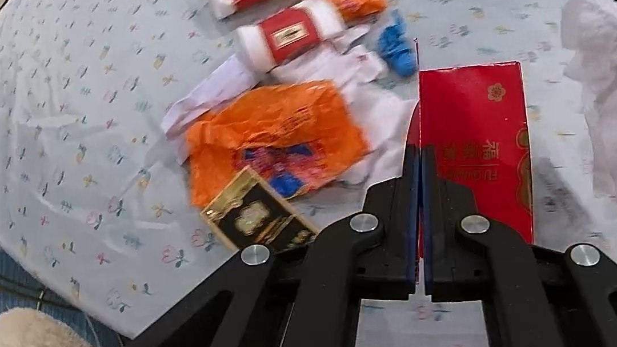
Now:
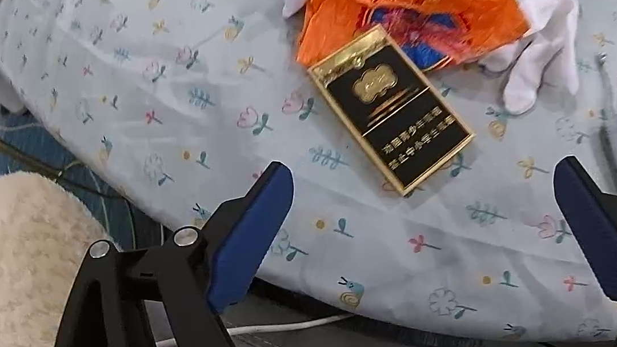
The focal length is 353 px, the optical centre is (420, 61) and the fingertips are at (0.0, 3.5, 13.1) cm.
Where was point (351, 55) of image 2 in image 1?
[230, 197]
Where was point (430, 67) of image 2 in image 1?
[294, 194]
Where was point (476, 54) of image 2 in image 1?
[330, 177]
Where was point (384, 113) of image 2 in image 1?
[262, 241]
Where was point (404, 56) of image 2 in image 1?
[271, 191]
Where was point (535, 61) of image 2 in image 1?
[388, 167]
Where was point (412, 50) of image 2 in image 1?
[279, 181]
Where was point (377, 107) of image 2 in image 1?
[257, 237]
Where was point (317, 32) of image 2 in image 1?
[203, 178]
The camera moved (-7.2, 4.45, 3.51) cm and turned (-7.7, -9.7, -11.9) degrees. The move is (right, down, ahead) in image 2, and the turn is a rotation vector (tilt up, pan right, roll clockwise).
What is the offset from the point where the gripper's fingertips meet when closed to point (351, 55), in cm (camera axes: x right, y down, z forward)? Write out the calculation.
Match in image 1: (230, 197)
Lens distortion: too large to triangulate
Depth by eye ≈ 21.2 cm
Right of the camera = (x − centre x) × depth / focal length = (351 − 420) × 21.2 / 353 = -4.1 cm
Down from the camera = (y − centre y) × depth / focal length = (55 − 61) × 21.2 / 353 = -0.4 cm
Offset = (right, down, depth) − fingertips = (-4.1, -0.4, 21.2) − (0.0, 3.5, 13.1) = (-4.1, -3.9, 8.1) cm
Between the fingers? no
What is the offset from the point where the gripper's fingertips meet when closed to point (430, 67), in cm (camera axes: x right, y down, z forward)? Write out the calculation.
Match in image 1: (294, 194)
Lens distortion: too large to triangulate
Depth by eye ≈ 22.4 cm
Right of the camera = (x − centre x) × depth / focal length = (430 − 420) × 22.4 / 353 = 0.6 cm
Down from the camera = (y − centre y) × depth / focal length = (67 − 61) × 22.4 / 353 = 0.4 cm
Offset = (right, down, depth) − fingertips = (0.6, 0.4, 22.4) − (0.0, 3.5, 13.1) = (0.6, -3.1, 9.3) cm
Between the fingers? no
